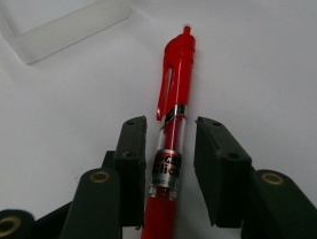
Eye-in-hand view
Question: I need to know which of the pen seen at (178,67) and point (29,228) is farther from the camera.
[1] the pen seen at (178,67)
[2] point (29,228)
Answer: 1

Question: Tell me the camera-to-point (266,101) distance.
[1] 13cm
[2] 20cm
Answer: 1

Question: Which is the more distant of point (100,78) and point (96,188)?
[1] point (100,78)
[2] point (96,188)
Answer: 1

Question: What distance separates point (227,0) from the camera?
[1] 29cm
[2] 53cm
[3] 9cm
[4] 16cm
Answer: 4

